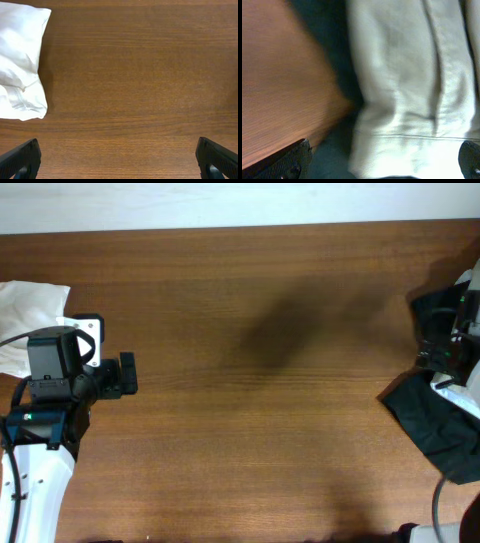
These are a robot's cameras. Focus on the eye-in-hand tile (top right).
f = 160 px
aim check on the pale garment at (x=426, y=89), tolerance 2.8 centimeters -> no
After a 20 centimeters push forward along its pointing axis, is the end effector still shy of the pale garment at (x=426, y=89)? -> no
